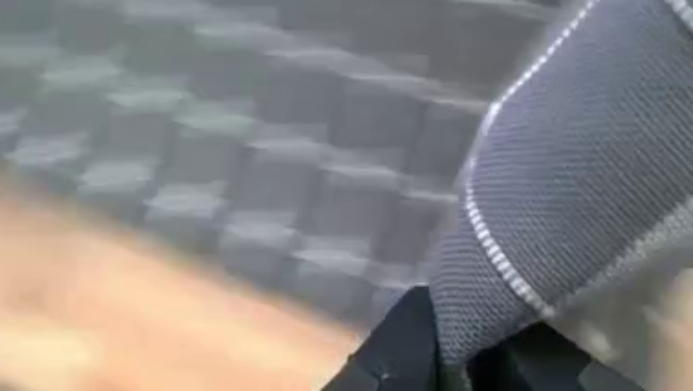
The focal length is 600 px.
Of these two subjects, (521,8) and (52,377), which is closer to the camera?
(521,8)

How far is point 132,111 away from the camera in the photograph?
261 mm

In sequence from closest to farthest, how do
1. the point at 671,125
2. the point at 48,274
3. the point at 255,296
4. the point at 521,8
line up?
the point at 671,125, the point at 521,8, the point at 255,296, the point at 48,274

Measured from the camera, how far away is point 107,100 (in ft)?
0.868

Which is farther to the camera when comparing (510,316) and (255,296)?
(255,296)

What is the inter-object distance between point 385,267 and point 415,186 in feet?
0.113

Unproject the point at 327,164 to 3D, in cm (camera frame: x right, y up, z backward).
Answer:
(-0.7, 1.2, -23.3)

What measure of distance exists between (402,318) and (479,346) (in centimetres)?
1.2

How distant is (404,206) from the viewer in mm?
224

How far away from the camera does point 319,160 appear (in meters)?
0.234

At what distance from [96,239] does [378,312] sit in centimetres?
13.7

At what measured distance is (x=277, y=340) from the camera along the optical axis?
256 mm

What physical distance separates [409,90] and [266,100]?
0.058 meters

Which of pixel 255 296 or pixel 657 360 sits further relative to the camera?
pixel 255 296

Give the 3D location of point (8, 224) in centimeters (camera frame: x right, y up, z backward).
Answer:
(-16.1, -1.4, -29.9)

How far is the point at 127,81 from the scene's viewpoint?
0.260m

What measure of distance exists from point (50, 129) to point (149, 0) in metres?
0.078

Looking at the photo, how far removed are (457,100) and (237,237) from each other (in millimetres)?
108

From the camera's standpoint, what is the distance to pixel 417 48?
0.697 ft

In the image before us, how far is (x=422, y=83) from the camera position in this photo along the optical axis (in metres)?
0.214

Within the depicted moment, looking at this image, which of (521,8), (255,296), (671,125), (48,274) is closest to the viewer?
(671,125)

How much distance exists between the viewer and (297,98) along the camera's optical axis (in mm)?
233

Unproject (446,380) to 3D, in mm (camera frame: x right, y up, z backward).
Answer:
(14, -26, -81)
